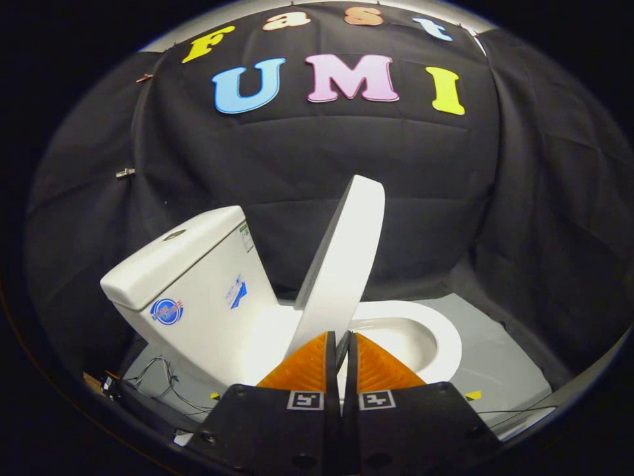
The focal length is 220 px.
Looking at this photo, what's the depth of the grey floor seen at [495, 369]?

16.6 inches

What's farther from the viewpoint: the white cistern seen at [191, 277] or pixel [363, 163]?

Pixel [363, 163]

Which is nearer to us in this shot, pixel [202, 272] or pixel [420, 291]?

Pixel [202, 272]

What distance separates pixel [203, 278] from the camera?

12.0 inches

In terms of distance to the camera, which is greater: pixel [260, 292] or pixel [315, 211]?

Pixel [315, 211]

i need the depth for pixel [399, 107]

26.2 inches

